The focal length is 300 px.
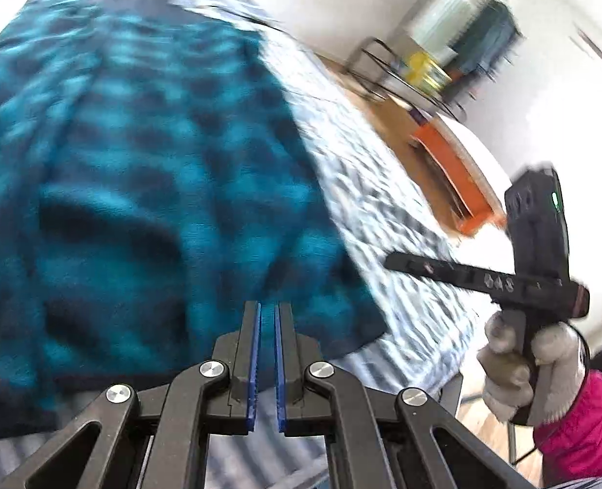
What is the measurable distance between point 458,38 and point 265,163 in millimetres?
2981

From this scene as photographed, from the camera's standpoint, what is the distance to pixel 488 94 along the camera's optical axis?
2.967 metres

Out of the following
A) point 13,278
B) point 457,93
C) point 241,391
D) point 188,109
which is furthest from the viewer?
point 457,93

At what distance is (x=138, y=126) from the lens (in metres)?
0.216

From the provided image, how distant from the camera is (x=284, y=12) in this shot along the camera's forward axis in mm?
1611

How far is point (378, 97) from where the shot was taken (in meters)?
2.219

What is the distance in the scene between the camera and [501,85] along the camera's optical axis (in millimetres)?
2811

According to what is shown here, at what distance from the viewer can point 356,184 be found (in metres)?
0.379

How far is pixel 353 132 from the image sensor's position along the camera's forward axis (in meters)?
0.487

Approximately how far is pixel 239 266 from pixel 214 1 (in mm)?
872

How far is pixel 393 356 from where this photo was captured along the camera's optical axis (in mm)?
268

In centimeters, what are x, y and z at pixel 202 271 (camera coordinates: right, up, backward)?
(-6.2, -1.7, -18.4)

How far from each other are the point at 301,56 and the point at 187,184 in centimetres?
58.1

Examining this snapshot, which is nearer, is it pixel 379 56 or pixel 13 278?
pixel 13 278

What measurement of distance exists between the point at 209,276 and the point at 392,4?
266.1 cm

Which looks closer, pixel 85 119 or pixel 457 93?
pixel 85 119

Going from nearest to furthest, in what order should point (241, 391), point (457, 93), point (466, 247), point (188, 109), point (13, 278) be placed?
point (241, 391) < point (13, 278) < point (188, 109) < point (466, 247) < point (457, 93)

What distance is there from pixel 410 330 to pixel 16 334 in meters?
0.337

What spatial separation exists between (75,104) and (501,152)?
4.128 m

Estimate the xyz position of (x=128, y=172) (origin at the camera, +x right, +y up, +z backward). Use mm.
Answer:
(-123, 53, -188)

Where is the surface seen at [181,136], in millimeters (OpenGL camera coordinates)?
(-102, 95, -236)

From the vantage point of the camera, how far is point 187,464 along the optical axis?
0.045 m

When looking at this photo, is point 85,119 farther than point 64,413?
Yes
